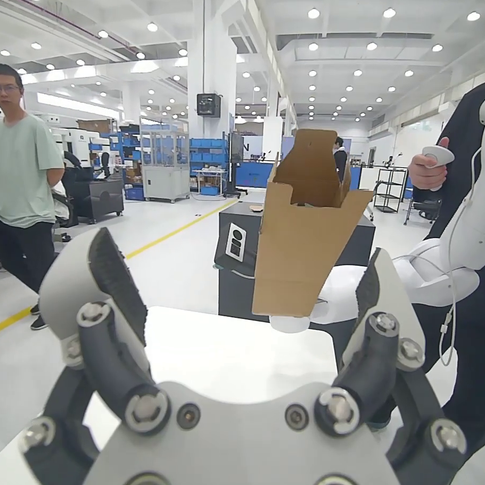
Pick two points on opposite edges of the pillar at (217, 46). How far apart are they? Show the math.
Actual size ~ 101.0 cm
Edges: (188, 46), (235, 46)
Size in pixels = 235 - 188 = 47 px
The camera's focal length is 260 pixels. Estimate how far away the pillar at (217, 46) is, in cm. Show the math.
Distance = focal length * actual size / size in pixels = 260 * 101.0 / 47 = 558.7 cm
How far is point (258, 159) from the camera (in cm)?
710.6
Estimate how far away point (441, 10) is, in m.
4.610
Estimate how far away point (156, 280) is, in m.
2.378
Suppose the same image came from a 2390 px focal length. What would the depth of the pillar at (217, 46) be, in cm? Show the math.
Distance = focal length * actual size / size in pixels = 2390 * 101.0 / 47 = 5136.0 cm
